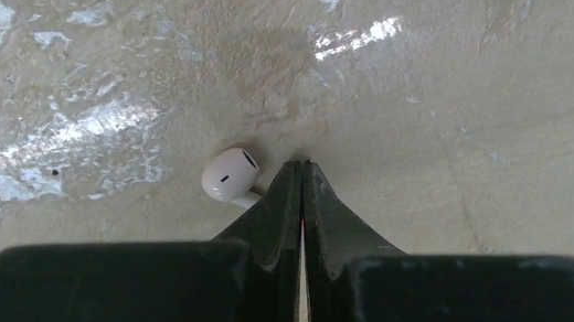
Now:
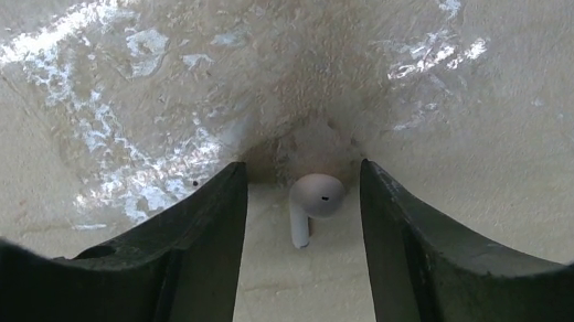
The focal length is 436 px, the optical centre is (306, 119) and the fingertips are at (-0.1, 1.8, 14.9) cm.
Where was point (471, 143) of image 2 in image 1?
[349, 137]
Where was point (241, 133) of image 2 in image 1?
[105, 121]
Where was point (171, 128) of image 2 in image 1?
[23, 112]
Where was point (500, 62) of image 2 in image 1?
[378, 58]
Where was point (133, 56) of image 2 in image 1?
out of view
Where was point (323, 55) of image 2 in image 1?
[196, 42]
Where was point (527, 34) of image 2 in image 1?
[404, 33]
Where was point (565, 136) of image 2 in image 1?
[437, 132]
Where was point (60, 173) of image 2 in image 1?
out of view
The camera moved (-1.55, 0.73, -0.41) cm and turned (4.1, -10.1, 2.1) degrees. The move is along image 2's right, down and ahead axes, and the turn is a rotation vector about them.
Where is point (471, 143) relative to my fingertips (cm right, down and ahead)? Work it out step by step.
Match in image 1: (349, 137)
Lens distortion: small
Without the rotation = (349, 137) rotated by (-4.1, 10.1, -2.1) degrees = (431, 167)
Shift in x = 431 - 471 = -40 px
Pixels from centre = 431 - 306 = 125 px
Depth = (focal length · move right - pixels from centre · move ahead) / shift = (436 · (-1.55) - 125 · (-0.41)) / (-40) = (-675.8 - (-51.25)) / (-40) = -624.55 / (-40) = 15.6 cm
Right of the camera = (x - centre x) · depth / focal length = (471 - 306) · 15.6 / 436 = 5.9 cm
Down from the camera = (y - centre y) · depth / focal length = (143 - 119) · 15.6 / 436 = 0.9 cm
Offset = (right, down, depth) - fingertips = (5.9, 0.9, 15.6) - (-0.1, 1.8, 14.9) = (6.0, -0.9, 0.7) cm
Between the fingers? no
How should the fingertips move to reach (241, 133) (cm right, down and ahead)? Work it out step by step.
Match in image 1: (105, 121)
Lens distortion: small
Without the rotation = (105, 121) rotated by (-4.1, 10.1, -2.1) degrees = (192, 157)
Shift in x = 192 - 241 = -49 px
Pixels from centre = 192 - 306 = -114 px
Depth = (focal length · move right - pixels from centre · move ahead) / shift = (436 · (-1.55) - (-114) · (-0.41)) / (-49) = (-675.8 - 46.74) / (-49) = -722.54 / (-49) = 14.7 cm
Right of the camera = (x - centre x) · depth / focal length = (241 - 306) · 14.7 / 436 = -2.2 cm
Down from the camera = (y - centre y) · depth / focal length = (133 - 119) · 14.7 / 436 = 0.5 cm
Offset = (right, down, depth) - fingertips = (-2.2, 0.5, 14.7) - (-0.1, 1.8, 14.9) = (-2.1, -1.3, -0.2) cm
Between the fingers? maybe
